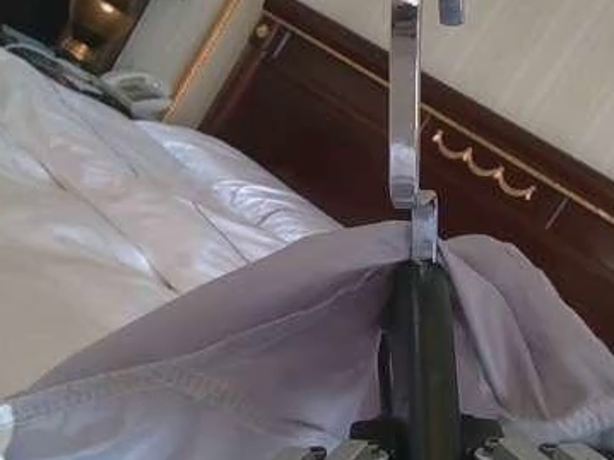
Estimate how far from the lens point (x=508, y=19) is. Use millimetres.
1985 millimetres, roughly.

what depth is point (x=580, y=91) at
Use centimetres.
I'd say 183.7 centimetres.

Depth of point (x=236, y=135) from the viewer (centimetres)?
It's 237.4 centimetres away.

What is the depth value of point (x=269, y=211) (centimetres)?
Roughly 178.5 centimetres.

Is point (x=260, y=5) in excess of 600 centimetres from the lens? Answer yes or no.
no

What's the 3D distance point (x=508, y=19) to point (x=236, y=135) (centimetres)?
96.8 centimetres

